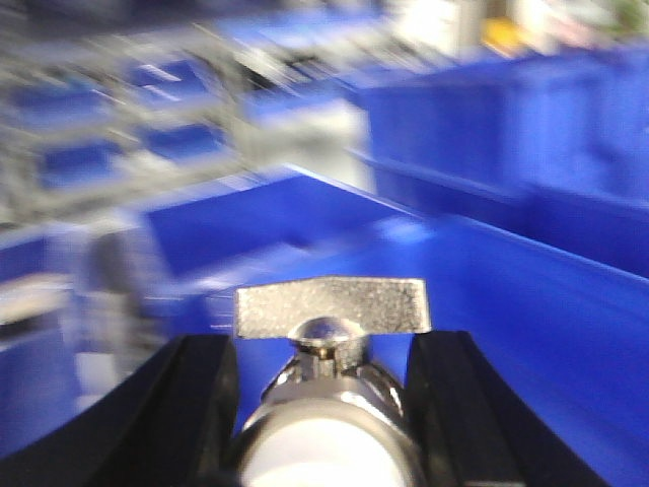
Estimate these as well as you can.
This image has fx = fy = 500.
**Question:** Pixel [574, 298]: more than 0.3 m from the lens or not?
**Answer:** Yes

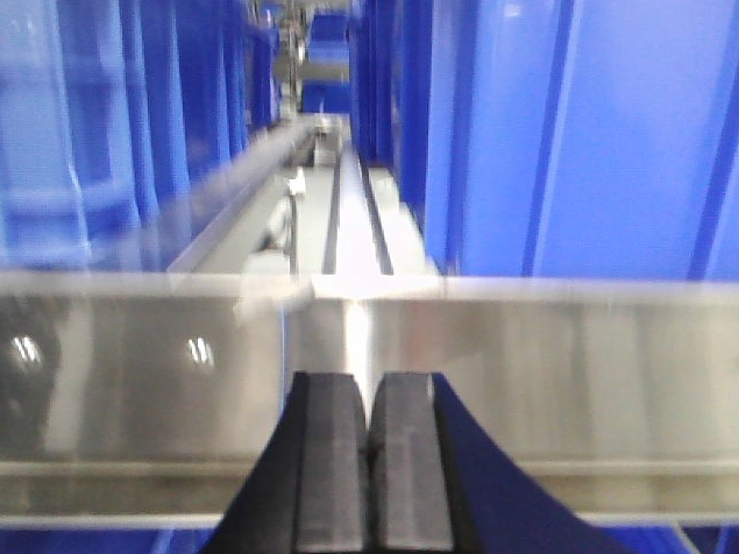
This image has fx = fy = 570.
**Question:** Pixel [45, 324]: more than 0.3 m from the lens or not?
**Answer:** No

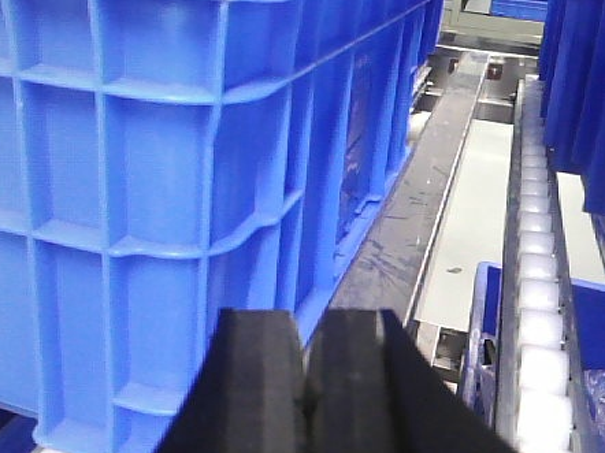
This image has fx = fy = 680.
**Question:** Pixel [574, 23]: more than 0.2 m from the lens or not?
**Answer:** Yes

